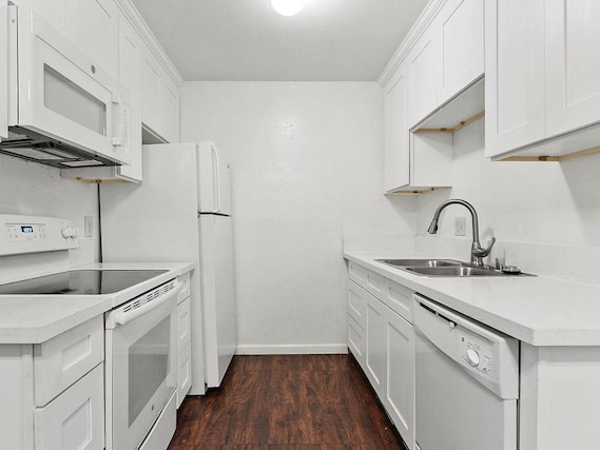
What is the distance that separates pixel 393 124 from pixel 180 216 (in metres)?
1.71

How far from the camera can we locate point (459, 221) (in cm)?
225

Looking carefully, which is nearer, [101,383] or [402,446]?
[101,383]

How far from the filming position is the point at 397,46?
8.02 feet

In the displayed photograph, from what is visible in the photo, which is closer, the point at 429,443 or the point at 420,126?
the point at 429,443

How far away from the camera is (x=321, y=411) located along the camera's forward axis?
2.02 metres

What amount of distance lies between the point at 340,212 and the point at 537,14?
1969 millimetres

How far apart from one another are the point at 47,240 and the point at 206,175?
0.90 metres

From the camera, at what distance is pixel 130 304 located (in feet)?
4.17

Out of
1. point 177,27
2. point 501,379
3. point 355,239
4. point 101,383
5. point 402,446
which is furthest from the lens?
point 355,239

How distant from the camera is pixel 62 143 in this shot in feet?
4.32

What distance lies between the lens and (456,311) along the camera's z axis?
1103mm

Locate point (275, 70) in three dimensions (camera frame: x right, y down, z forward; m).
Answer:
(-0.19, -1.21, 2.75)

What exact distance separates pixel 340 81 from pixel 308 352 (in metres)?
2.30

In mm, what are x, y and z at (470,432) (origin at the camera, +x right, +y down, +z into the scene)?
(476, 580, 990)

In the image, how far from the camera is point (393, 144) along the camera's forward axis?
2.71 metres

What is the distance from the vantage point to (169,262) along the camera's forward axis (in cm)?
214

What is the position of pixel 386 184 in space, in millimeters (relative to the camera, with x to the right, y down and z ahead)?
(708, -328, 2899)

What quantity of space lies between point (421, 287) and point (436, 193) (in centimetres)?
153

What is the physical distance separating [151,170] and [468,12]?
1889 millimetres

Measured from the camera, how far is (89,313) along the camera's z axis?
3.29 feet

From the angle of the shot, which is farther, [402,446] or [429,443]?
[402,446]

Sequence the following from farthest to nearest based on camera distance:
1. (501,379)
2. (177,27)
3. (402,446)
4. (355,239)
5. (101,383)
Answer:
1. (355,239)
2. (177,27)
3. (402,446)
4. (101,383)
5. (501,379)
